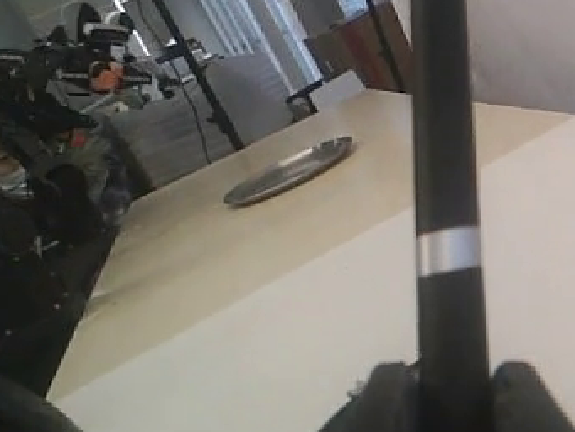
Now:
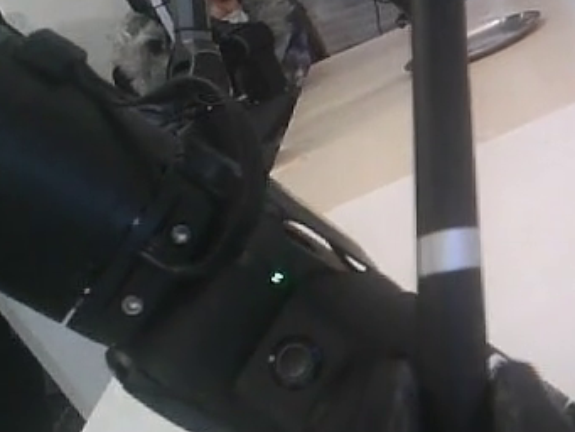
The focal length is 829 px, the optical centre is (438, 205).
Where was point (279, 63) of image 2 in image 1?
[95, 204]
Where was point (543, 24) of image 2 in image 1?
[357, 148]
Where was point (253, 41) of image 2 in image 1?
[64, 184]
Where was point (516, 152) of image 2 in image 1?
[322, 279]
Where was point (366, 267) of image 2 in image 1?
out of view
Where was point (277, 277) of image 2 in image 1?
out of view
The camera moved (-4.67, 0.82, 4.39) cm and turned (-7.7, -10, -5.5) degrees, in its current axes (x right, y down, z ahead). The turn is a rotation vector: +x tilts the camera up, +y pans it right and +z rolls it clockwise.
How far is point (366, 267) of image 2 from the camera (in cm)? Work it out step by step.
Same point in image 1: out of view, so can't triangulate
Depth by eye: about 22.8 cm
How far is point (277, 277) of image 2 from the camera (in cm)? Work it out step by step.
Same point in image 1: out of view, so can't triangulate
Depth by eye: about 21.1 cm
